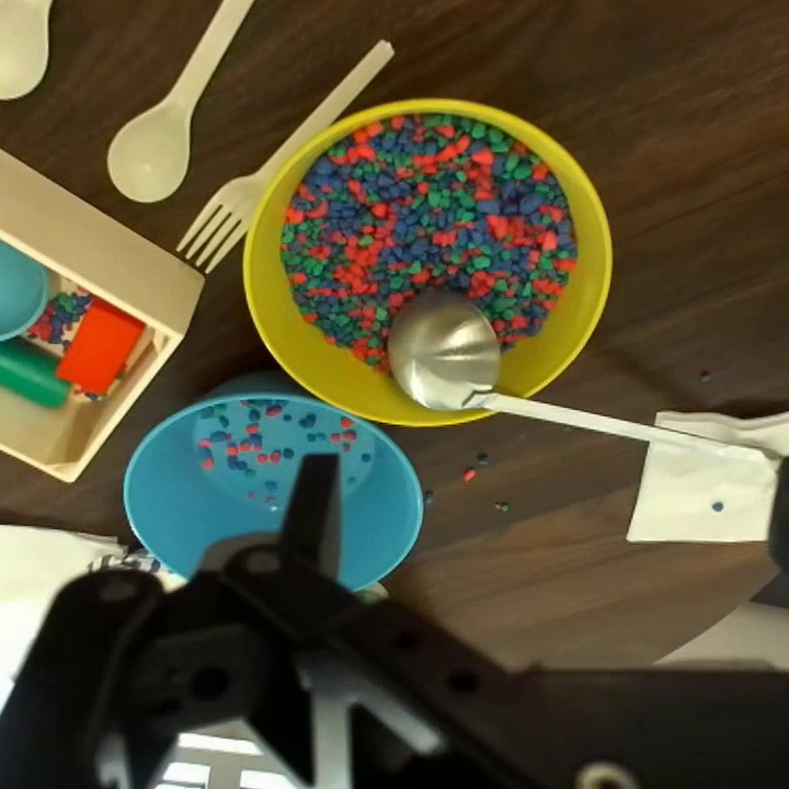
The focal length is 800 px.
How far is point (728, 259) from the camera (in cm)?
44.9
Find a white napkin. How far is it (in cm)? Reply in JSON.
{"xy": [707, 494], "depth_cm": 55.7}
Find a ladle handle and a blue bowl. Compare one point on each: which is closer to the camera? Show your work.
Ladle handle: pixel (502, 403), depth ≈ 41.9 cm
Blue bowl: pixel (205, 494), depth ≈ 52.7 cm
Comparison: 41.9 < 52.7
Closer to the camera: ladle handle
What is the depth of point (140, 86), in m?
0.38
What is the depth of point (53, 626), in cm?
10.0
